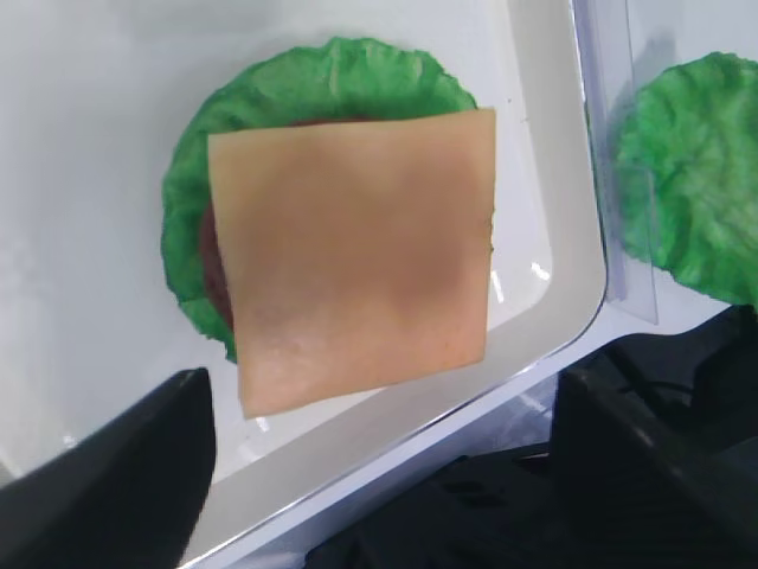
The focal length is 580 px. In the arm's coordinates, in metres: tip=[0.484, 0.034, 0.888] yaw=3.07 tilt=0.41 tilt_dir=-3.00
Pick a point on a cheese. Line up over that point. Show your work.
Cheese: pixel (353, 225)
Going straight down, the gripper lands at: (303, 299)
Offset right in the image ≈ 0.015 m
Offset up in the image ≈ 0.022 m
Image right, in the arm's axes = (cos(yaw), sin(yaw)) = (cos(3.07), sin(3.07)) = (-0.997, 0.072)
Image up, in the arm's axes = (-sin(yaw), cos(yaw)) = (-0.072, -0.997)
Move = offset right × image right + offset up × image up = 0.015 × (-0.997, 0.072) + 0.022 × (-0.072, -0.997) = (-0.017, -0.021) m
Goal = tip + move = (0.484, 0.034) + (-0.017, -0.021) = (0.467, 0.013) m
Length of the move = √((-0.017)² + (-0.021)²) = 0.027 m
Lined up before the move (within 0.02 m)? 0.027 ≥ 0.02, so no
